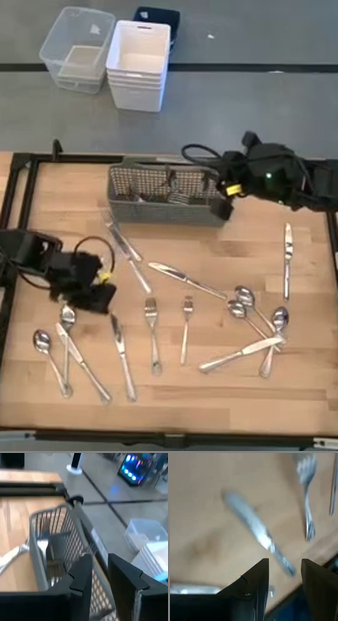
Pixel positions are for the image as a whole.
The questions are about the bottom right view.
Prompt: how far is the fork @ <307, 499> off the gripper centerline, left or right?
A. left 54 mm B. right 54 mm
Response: B

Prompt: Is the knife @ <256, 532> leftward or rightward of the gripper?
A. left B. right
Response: A

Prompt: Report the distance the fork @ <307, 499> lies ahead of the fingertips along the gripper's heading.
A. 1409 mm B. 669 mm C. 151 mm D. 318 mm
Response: C

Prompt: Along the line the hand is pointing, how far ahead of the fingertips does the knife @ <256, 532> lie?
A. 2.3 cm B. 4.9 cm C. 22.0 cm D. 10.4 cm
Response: D

